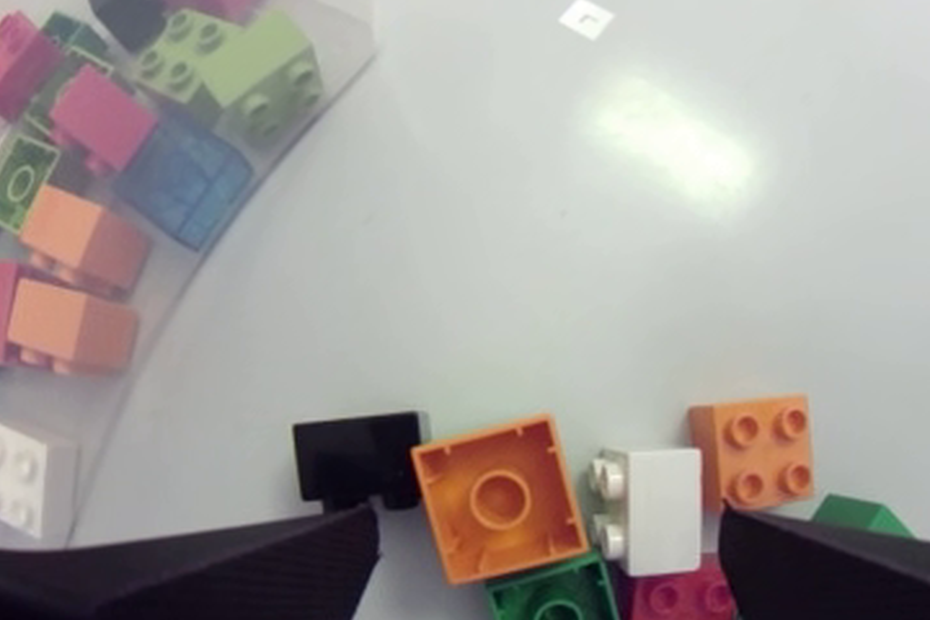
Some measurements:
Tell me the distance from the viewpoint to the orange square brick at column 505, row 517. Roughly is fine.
About 13 centimeters
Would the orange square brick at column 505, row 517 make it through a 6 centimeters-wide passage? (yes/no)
Yes
